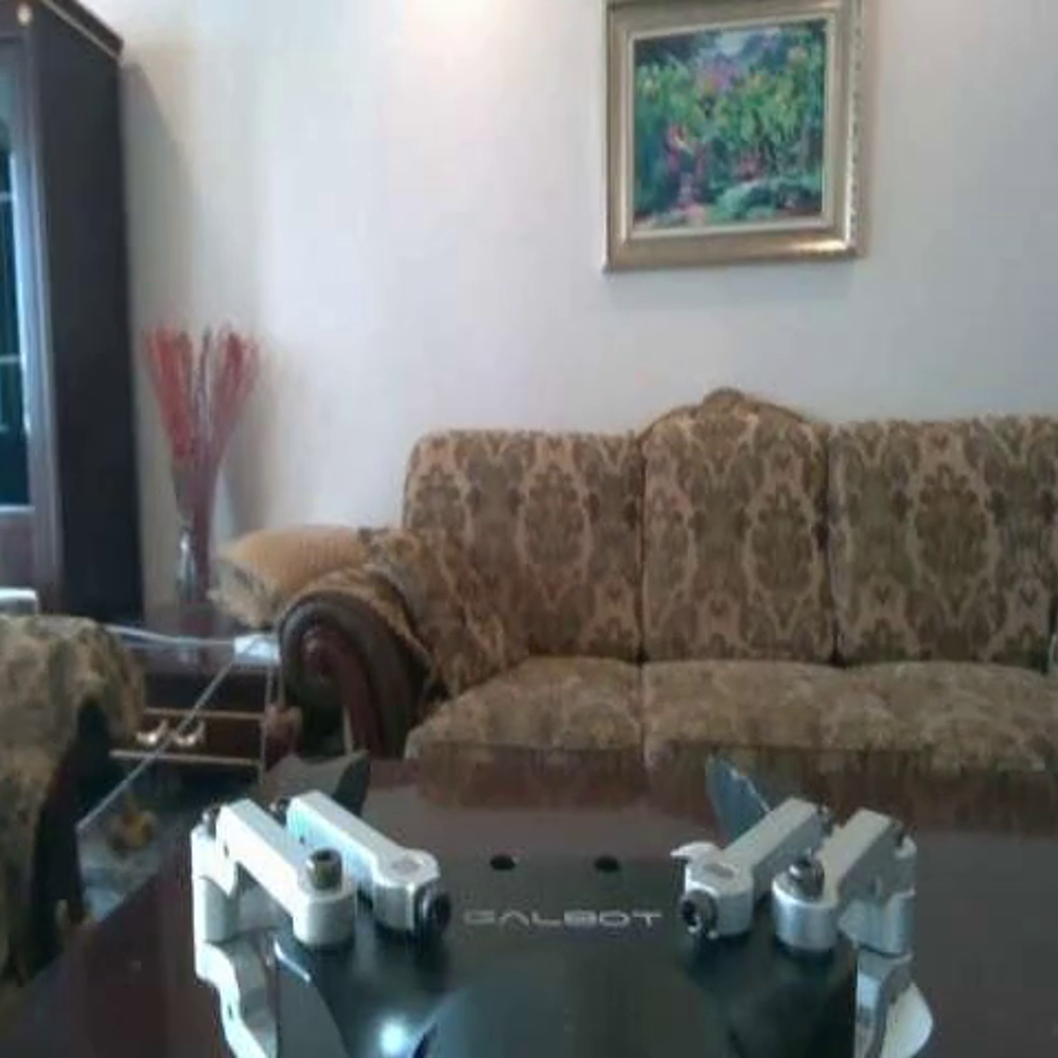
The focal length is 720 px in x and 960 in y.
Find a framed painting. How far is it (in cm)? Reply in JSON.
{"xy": [730, 93], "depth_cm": 233.1}
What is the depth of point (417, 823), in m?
1.00
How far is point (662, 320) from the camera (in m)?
2.43
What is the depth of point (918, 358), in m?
2.29
